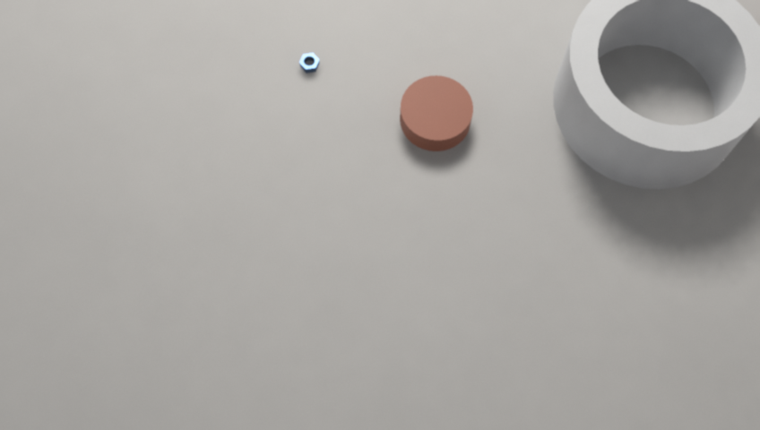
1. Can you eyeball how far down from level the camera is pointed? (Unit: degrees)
69
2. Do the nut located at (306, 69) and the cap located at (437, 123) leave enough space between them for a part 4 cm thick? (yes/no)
Yes
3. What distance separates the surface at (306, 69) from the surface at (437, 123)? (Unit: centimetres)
8
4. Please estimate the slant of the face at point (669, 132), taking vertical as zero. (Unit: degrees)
90
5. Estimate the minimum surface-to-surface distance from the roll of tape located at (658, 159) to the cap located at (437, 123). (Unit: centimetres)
5
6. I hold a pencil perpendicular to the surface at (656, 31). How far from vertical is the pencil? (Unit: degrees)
90
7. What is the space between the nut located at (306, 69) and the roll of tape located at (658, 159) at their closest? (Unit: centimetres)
13
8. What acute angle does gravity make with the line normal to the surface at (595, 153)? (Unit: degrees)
90
